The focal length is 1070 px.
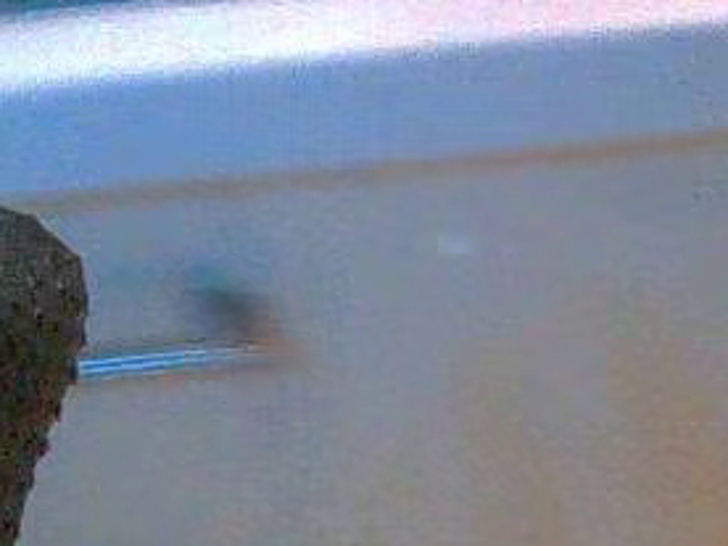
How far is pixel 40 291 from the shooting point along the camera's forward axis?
0.093 m

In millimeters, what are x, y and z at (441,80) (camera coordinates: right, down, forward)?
(22, -55, 302)

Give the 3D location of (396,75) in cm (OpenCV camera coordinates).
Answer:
(0.9, -5.6, 30.0)

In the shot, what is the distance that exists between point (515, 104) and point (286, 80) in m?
0.067

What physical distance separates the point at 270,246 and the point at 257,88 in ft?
0.173

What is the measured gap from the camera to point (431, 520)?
0.405 metres

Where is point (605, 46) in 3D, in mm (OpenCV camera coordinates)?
(69, -65, 302)

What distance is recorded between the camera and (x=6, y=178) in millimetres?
300

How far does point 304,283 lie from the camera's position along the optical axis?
0.336 m

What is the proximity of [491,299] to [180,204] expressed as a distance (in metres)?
0.107

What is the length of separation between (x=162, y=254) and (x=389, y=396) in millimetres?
96

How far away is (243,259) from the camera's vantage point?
0.327m

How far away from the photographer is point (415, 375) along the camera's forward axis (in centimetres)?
36.4

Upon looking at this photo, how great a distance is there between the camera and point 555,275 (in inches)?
13.68

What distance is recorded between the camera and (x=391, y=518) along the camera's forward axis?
0.402 metres

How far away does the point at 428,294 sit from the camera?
345 mm
